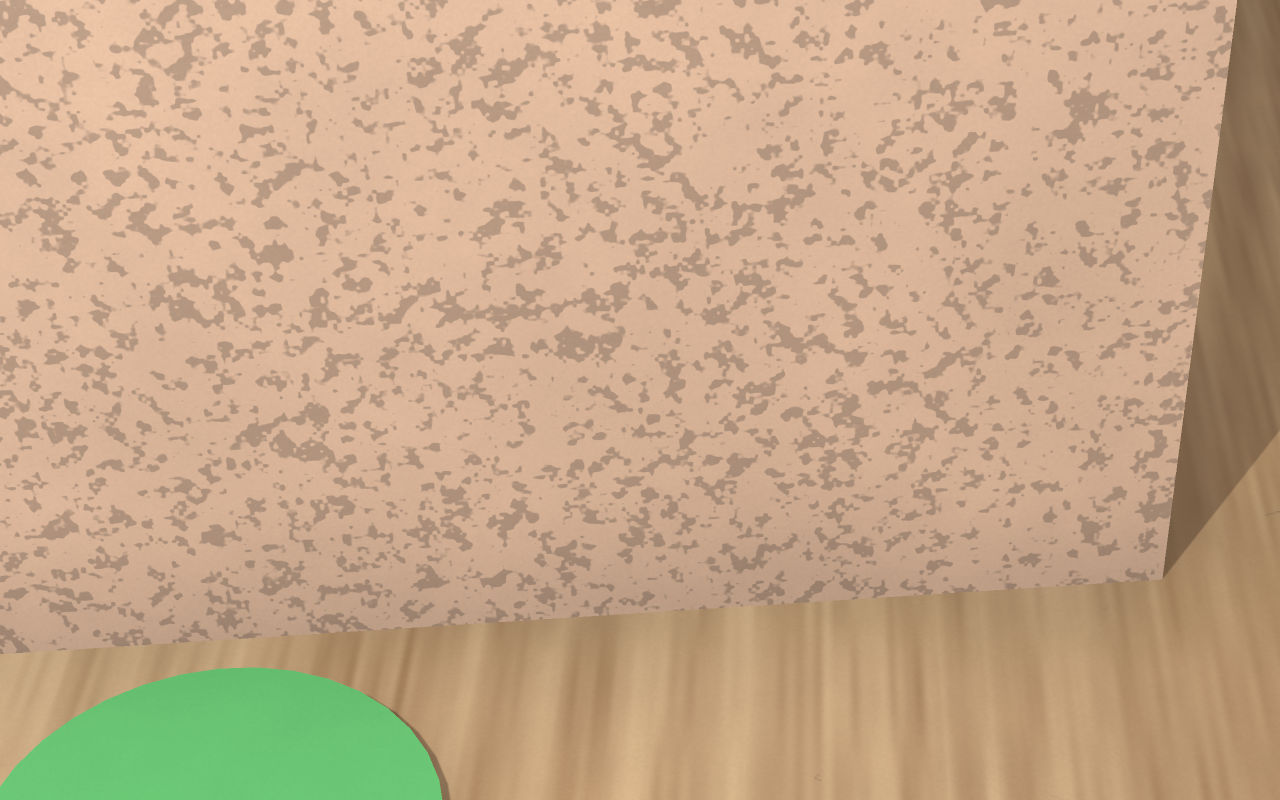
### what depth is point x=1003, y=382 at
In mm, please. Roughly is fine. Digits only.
481

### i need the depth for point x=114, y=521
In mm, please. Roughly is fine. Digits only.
491

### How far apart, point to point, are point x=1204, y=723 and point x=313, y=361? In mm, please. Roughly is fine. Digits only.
195

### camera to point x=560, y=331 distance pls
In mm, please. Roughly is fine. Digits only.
467

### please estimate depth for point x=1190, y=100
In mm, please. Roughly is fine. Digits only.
443

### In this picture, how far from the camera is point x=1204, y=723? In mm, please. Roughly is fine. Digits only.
482

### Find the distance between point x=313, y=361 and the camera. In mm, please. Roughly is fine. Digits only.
469

